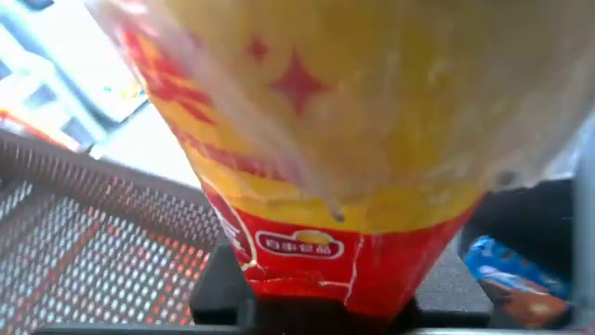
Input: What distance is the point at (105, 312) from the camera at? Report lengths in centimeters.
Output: Looks like 29.6 centimeters.
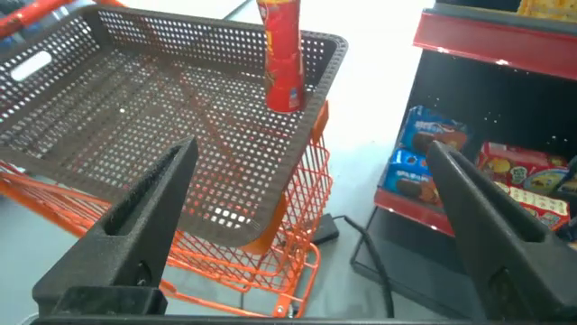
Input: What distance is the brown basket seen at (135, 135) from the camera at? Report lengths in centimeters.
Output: Looks like 44.3 centimeters.
